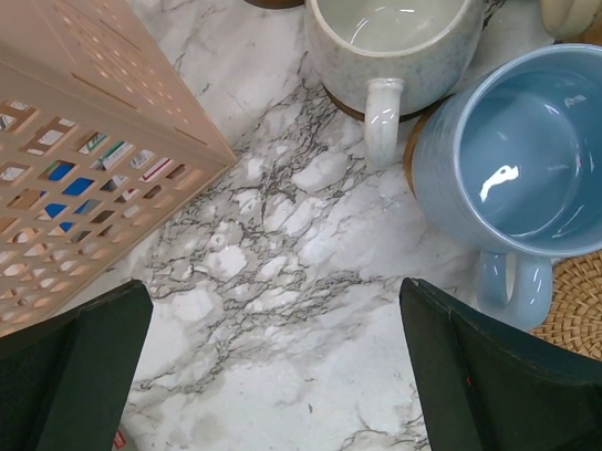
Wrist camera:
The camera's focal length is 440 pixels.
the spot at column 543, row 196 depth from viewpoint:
260mm
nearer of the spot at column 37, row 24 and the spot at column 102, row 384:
the spot at column 102, row 384
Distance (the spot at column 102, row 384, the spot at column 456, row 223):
173mm
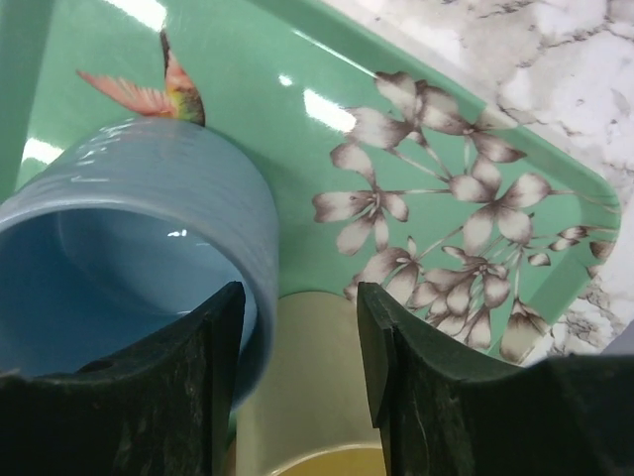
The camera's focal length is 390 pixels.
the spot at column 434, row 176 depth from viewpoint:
200mm
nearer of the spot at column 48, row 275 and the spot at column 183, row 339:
the spot at column 183, row 339
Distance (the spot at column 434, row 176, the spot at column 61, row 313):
181mm
